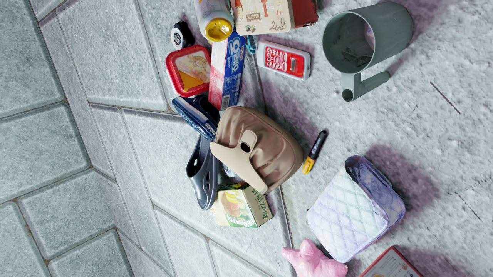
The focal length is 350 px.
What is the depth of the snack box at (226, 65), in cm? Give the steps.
Edge pixels: (233, 30), (226, 108)
Actual size: about 18.3 cm
Size in the image = sqrt((233 - 226)^2 + (108 - 30)^2) = 78 px
Distance = focal length * actual size / size in the image = 350 * 18.3 / 78 = 82.1 cm
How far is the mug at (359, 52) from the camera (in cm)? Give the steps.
Edge pixels: (326, 58), (413, 22)
Actual size: about 13.4 cm
Size in the image = sqrt((413 - 326)^2 + (58 - 22)^2) = 94 px
Distance = focal length * actual size / size in the image = 350 * 13.4 / 94 = 49.9 cm
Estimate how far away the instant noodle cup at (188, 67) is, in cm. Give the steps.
Edge pixels: (188, 46), (188, 97)
Actual size: about 13.1 cm
Size in the image = 97 - 46 = 51 px
Distance = focal length * actual size / size in the image = 350 * 13.1 / 51 = 89.9 cm
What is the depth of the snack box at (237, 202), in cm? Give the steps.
Edge pixels: (209, 209), (270, 209)
Actual size: about 17.6 cm
Size in the image = 270 - 209 = 61 px
Distance = focal length * actual size / size in the image = 350 * 17.6 / 61 = 101.0 cm
